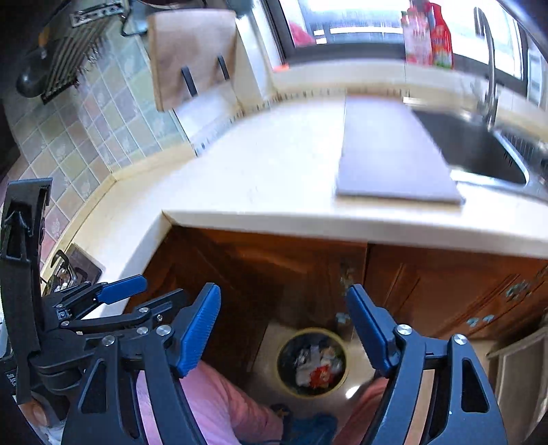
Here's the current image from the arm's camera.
Could you work out the distance between the grey cutting board at pixel (390, 157) and the spot at pixel (399, 270) (centimetres)? Tell me briefly. -> 16.6 centimetres
What's the z-distance of the grey cutting board at pixel (390, 157) from the camera (centimetres)? Tell me briefly. -> The depth is 26.6 centimetres.
Which one is more in the foreground, the spot at pixel (169, 186) or the spot at pixel (270, 106)? Tell me briefly. -> Going with the spot at pixel (169, 186).
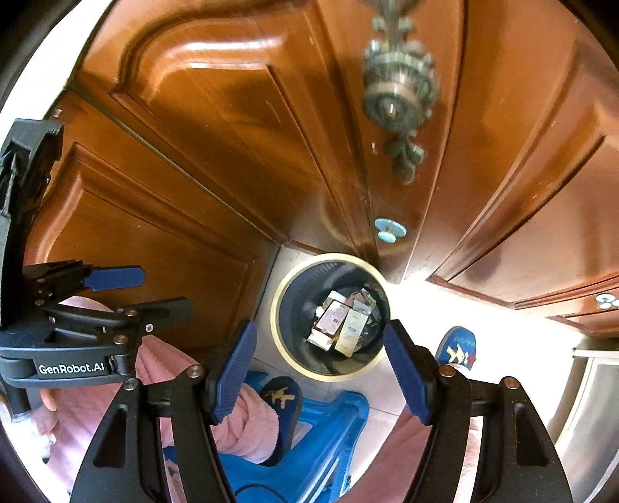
Could you work out the distance between the ornate metal handle at pixel (400, 97) and the spot at pixel (134, 118) (centimetres)? Tell me briefly. -> 28.1 centimetres
What's the z-distance of the ornate metal handle at pixel (400, 97) from the camera (centimetres)? Tell me briefly. -> The depth is 7.3 centimetres.
Which one is more in the foreground, the spot at pixel (415, 85) or the spot at pixel (279, 75)? Tell me briefly. -> Going with the spot at pixel (415, 85).
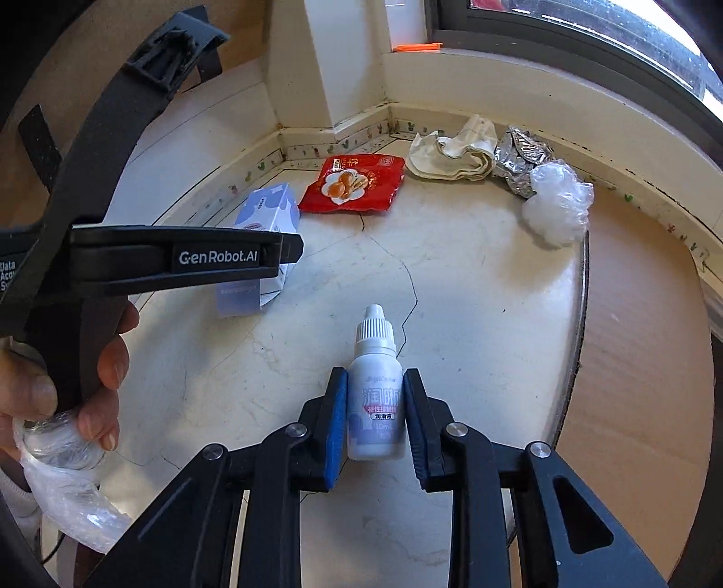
Could you work out the distance between the spot at pixel (158, 312) and the spot at pixel (245, 128) (centimetres)? Tell me briefly. -> 20.7 centimetres
What's the z-distance of the small white dropper bottle at pixel (374, 407) from the camera (centimetres)? Tell me briefly. -> The depth is 10.2 centimetres.
Which one is more in the foreground, the foil wad at pixel (519, 158) or the spot at pixel (417, 74)? Tell me briefly. -> Going with the foil wad at pixel (519, 158).
